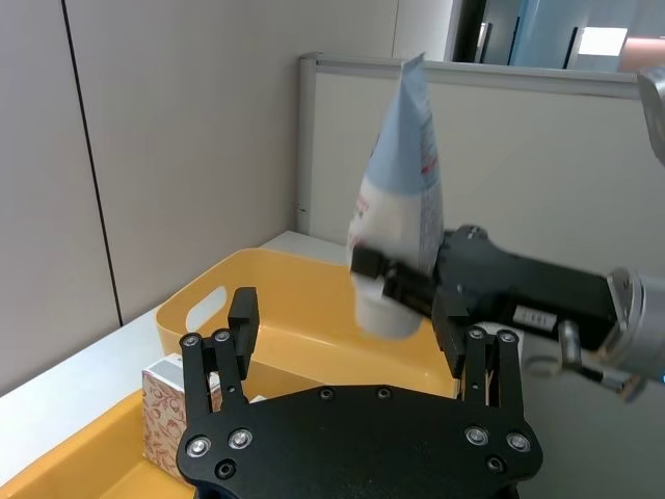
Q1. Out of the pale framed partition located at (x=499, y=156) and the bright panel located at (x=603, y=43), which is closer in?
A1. the pale framed partition

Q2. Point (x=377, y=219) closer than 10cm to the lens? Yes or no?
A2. no

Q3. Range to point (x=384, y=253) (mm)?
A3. 244mm

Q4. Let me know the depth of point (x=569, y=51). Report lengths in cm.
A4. 263.2cm

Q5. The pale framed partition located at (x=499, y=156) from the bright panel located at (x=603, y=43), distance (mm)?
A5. 2666mm

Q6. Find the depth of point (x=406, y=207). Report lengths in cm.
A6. 22.1cm

